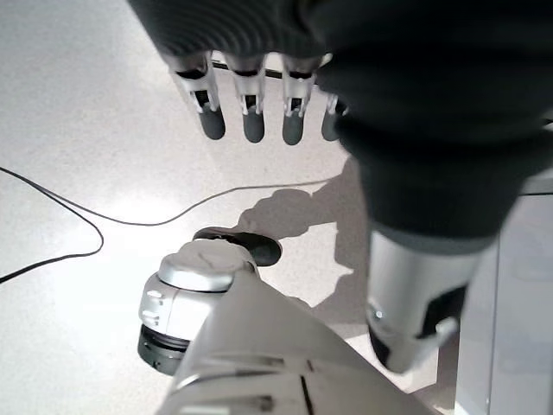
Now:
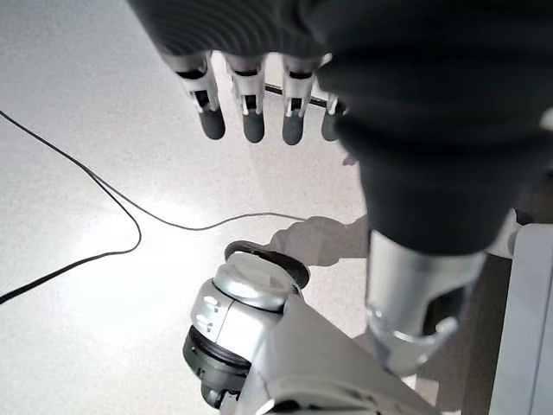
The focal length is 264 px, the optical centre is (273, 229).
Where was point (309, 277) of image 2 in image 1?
[281, 250]
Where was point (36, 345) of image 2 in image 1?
[16, 368]
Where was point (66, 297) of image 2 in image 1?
[35, 316]
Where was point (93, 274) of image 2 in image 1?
[59, 288]
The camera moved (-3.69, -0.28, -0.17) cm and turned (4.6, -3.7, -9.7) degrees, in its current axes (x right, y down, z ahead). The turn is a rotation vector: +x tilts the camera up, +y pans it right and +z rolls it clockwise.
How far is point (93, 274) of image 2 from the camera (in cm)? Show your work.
Same point in image 1: (59, 288)
Lens distortion: small
Without the rotation = (59, 288) rotated by (-4.6, 3.7, 9.7) degrees = (75, 272)
Shift in x = 75 - 93 = -18 px
Pixels from centre = 75 - 273 = -198 px
Depth = (focal length × move right - pixels from centre × move ahead) / shift = (264 × (-3.69) - (-198) × (-0.17)) / (-18) = (-974.16 - 33.66) / (-18) = -1007.82 / (-18) = 56.0 cm
